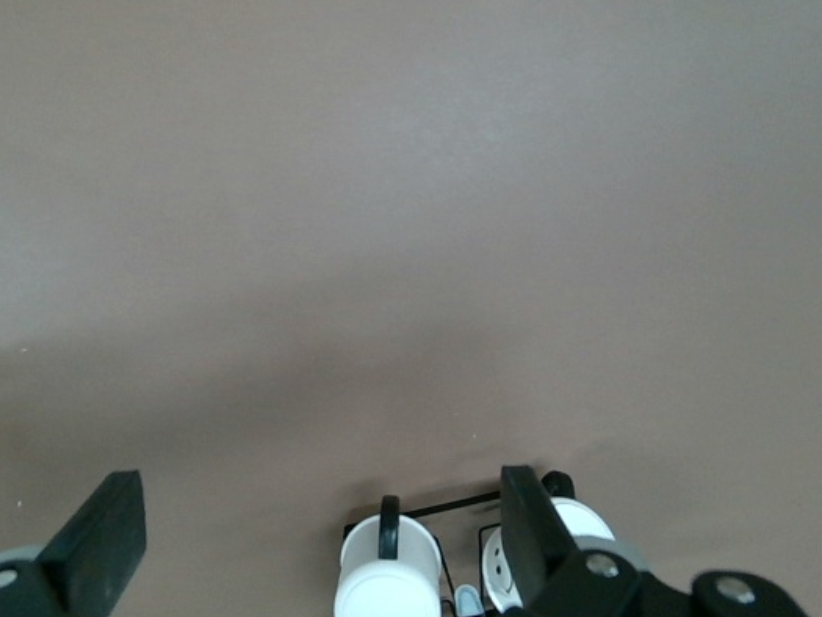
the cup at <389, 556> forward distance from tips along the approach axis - 31.4 centimeters
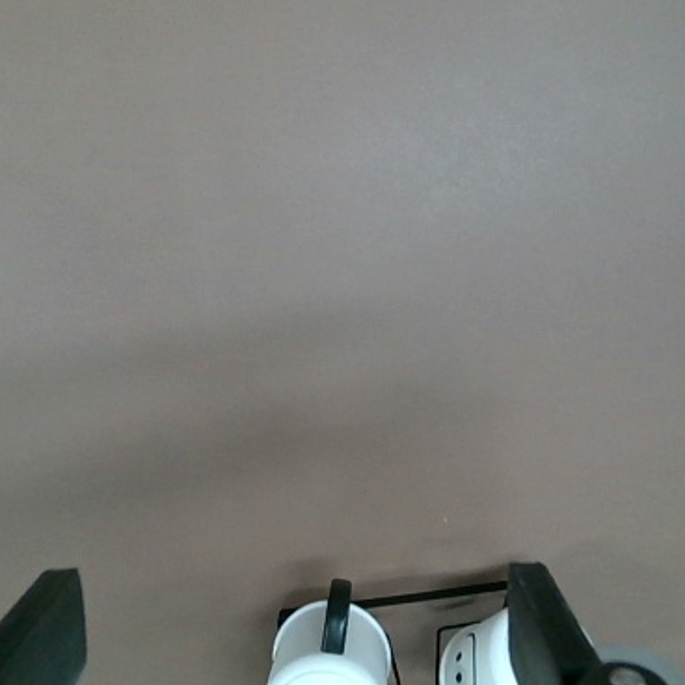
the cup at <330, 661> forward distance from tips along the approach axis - 30.8 centimeters
